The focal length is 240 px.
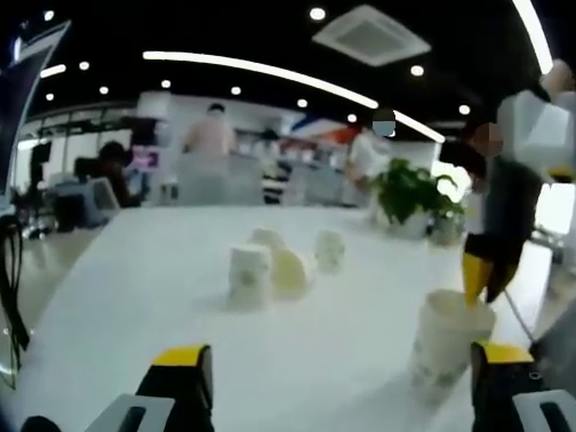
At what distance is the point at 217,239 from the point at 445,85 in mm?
4192

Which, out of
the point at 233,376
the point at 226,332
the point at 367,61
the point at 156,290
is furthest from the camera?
the point at 367,61

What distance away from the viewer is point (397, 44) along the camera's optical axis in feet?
6.125

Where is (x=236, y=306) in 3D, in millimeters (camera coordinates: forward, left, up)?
(314, 75, -121)

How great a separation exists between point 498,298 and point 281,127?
562.2 cm

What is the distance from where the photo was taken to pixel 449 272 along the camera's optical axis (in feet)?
1.615

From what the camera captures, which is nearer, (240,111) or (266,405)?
(266,405)

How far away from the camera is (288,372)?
20.1cm

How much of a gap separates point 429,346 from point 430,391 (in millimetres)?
60

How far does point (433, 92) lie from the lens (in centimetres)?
337.2

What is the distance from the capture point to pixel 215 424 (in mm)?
132

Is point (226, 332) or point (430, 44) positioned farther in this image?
point (430, 44)

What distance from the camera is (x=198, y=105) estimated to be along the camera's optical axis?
179.16 inches

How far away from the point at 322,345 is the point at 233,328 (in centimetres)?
10.8

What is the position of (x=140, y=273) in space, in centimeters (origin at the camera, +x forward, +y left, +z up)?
(37.3, 27.2, -9.2)

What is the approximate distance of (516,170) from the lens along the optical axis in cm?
12.0

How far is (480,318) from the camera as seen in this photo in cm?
14.3

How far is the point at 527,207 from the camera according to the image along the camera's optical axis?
12.7 cm

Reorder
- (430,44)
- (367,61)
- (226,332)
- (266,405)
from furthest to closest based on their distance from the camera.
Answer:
(367,61) → (430,44) → (226,332) → (266,405)

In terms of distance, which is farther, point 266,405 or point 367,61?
point 367,61

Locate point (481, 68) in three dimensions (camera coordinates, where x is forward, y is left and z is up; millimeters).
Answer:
(2047, -2408, 2150)

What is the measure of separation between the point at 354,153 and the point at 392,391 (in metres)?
1.699

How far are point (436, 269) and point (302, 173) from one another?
2197mm
